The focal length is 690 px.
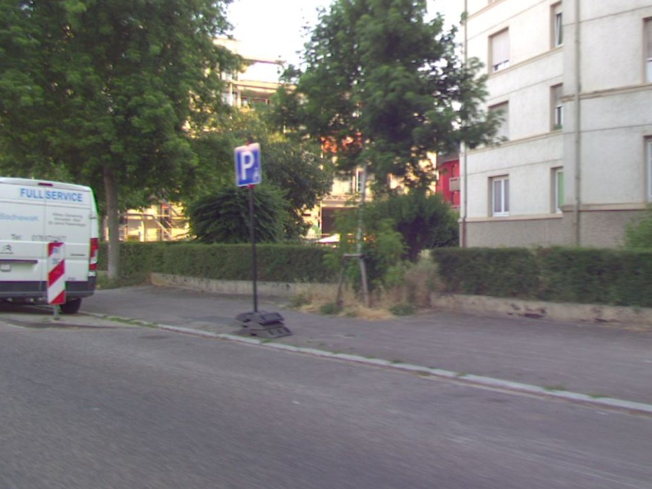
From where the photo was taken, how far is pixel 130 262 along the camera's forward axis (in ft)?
73.5

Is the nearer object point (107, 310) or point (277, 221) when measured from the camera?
point (107, 310)

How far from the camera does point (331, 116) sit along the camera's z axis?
12.7 metres

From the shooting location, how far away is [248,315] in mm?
13436

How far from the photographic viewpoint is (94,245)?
1418cm

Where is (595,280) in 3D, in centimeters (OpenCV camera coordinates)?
(436, 58, 1066)

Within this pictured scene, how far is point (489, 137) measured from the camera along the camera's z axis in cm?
1187

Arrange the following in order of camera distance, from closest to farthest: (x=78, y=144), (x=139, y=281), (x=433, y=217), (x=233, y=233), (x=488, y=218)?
1. (x=433, y=217)
2. (x=78, y=144)
3. (x=139, y=281)
4. (x=233, y=233)
5. (x=488, y=218)

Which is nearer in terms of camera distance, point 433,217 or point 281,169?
point 433,217

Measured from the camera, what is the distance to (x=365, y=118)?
12370mm

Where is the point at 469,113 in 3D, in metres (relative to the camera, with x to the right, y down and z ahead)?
(2.58, -2.28, 12.03)

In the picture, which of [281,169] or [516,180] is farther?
[281,169]

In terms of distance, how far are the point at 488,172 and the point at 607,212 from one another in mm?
11484

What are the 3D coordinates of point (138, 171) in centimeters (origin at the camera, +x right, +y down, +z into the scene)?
(-559, -217, 2184)

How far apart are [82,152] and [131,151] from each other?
130 cm

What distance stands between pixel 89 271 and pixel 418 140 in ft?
22.8

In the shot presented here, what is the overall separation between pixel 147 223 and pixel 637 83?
41.9 metres

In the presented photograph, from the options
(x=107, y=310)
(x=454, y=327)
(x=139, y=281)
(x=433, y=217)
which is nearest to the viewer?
(x=454, y=327)

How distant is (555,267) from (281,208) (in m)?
16.0

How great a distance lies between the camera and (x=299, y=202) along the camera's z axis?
128 feet

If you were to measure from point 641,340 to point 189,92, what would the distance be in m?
14.1

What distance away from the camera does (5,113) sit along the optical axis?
18755 millimetres

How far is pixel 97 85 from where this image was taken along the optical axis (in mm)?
19193
